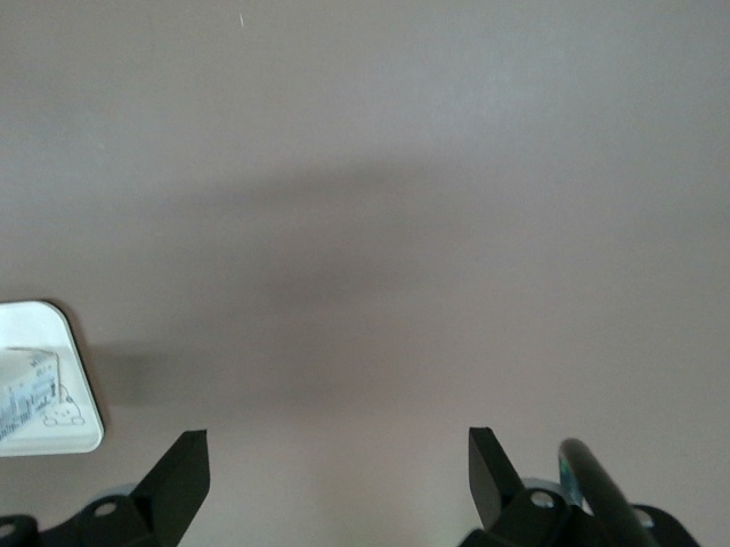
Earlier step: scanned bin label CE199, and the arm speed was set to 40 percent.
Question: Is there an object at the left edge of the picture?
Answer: Yes, there is.

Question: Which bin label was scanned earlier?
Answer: The bin label scanned was CE199.

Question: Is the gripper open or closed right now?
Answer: It's open.

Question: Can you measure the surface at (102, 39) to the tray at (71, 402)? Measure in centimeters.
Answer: That's roughly 44.8 centimetres.

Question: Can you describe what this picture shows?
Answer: Two black gripper fingers reach in from the bottom over a plain greyish surface, with a white tray holding a small white box with printing on it partly in view on the left.

